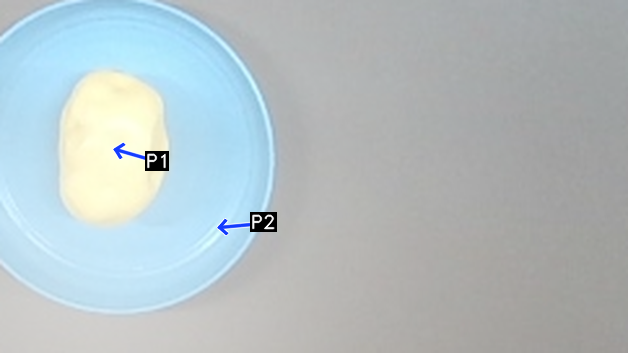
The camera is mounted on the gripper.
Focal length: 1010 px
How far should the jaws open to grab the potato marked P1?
about 6.6 cm
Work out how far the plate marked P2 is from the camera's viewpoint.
about 63.8 cm
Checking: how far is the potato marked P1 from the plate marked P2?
about 9.0 cm
